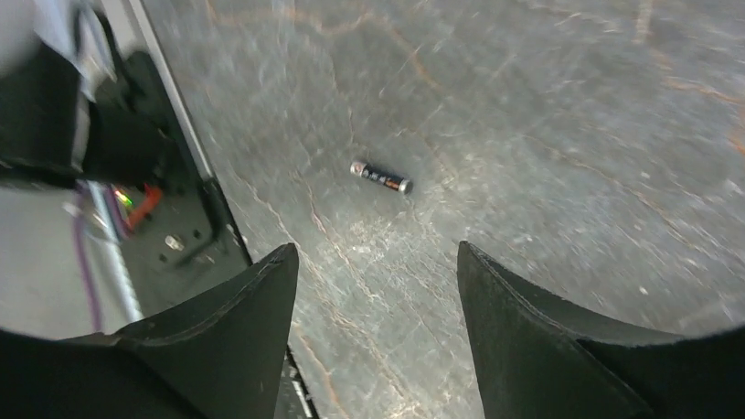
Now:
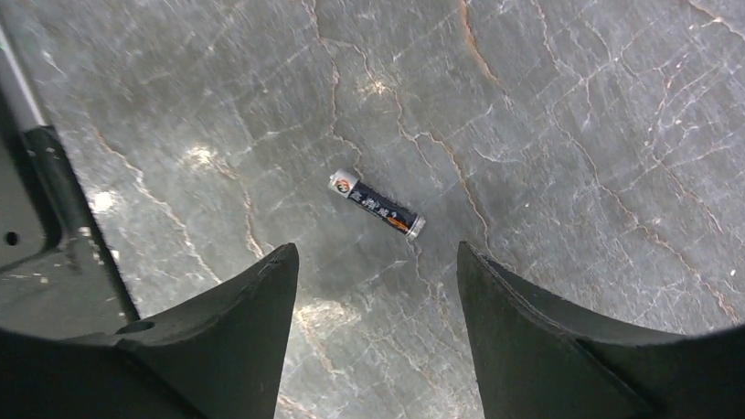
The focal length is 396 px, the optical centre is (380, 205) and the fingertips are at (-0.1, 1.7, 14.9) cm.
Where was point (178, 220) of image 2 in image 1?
[275, 212]
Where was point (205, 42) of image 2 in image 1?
[282, 111]
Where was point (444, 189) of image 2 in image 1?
[421, 160]
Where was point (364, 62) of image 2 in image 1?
[364, 99]
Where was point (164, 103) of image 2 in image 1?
[264, 148]
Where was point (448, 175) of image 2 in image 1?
[422, 151]
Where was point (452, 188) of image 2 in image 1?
[427, 158]
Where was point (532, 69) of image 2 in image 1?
[461, 76]
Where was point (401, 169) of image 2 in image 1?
[393, 154]
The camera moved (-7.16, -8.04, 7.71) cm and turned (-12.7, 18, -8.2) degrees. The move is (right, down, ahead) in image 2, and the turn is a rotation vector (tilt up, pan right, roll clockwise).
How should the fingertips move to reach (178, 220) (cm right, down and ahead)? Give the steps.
Same point in image 1: (275, 212)
Lens distortion: small
Corrected for the turn = (275, 212) rotated by (12.7, -18, 8.2) degrees = (126, 89)
Disparity in y = 89 - 220 = -131 px
Pixels from centre = 89 - 205 = -116 px
Depth = (focal length * move down - pixels from centre * move ahead) / disparity = (396 * (-8.04) - (-116) * 7.71) / (-131) = (-3183.84 - (-894.36)) / (-131) = -2289.48 / (-131) = 17.5 cm
Right of the camera = (x - centre x) * depth / focal length = (178 - 380) * 17.5 / 396 = -8.9 cm
Down from the camera = (y - centre y) * depth / focal length = (220 - 205) * 17.5 / 396 = 0.7 cm
Offset = (right, down, depth) - fingertips = (-8.9, 0.7, 17.5) - (-0.1, 1.7, 14.9) = (-8.8, -1.0, 2.6) cm
If I closed now, would that point be between the fingertips? no
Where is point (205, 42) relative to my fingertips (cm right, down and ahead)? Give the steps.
Same point in image 1: (282, 111)
Lens distortion: small
Corrected for the turn = (282, 111) rotated by (12.7, -18, 8.2) degrees = (142, -38)
Disparity in y = -38 - 42 = -80 px
Pixels from centre = -38 - 205 = -243 px
Depth = (focal length * move down - pixels from centre * move ahead) / disparity = (396 * (-8.04) - (-243) * 7.71) / (-80) = (-3183.84 - (-1873.53)) / (-80) = -1310.31 / (-80) = 16.4 cm
Right of the camera = (x - centre x) * depth / focal length = (205 - 380) * 16.4 / 396 = -7.2 cm
Down from the camera = (y - centre y) * depth / focal length = (42 - 205) * 16.4 / 396 = -6.8 cm
Offset = (right, down, depth) - fingertips = (-7.2, -6.8, 16.4) - (-0.1, 1.7, 14.9) = (-7.1, -8.5, 1.5) cm
If I closed now, would that point be between the fingertips? no
